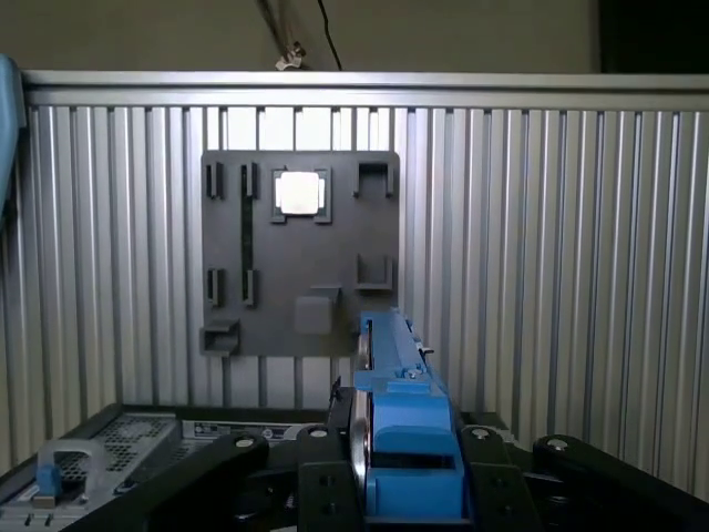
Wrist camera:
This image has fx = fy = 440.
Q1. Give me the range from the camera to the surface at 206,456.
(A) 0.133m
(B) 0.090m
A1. B

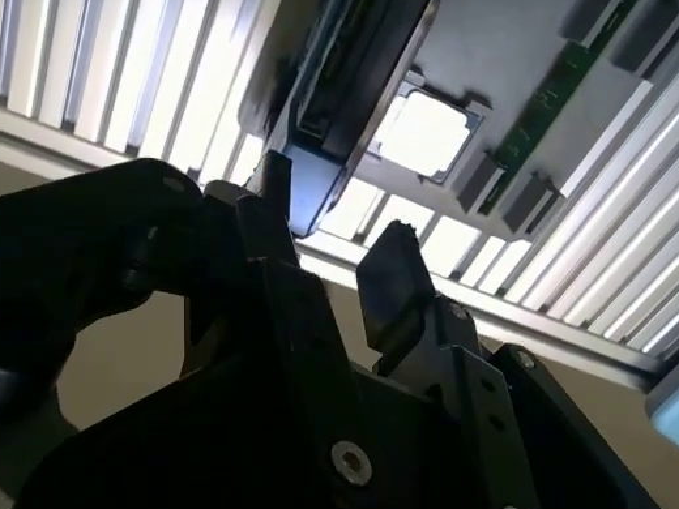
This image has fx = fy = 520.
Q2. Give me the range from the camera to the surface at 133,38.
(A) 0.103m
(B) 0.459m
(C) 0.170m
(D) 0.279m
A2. D

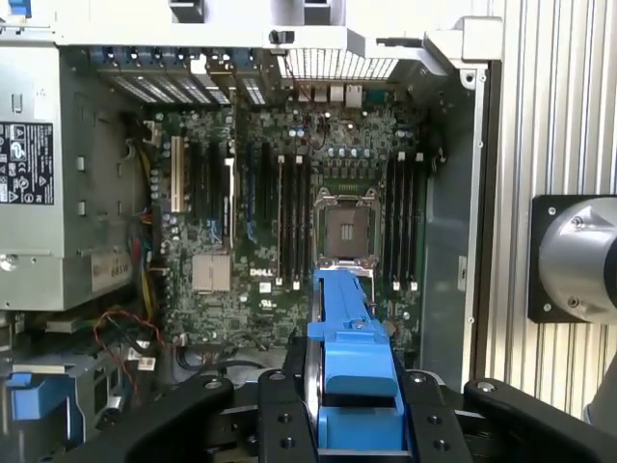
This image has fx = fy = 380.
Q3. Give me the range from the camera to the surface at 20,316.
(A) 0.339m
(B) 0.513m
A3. A

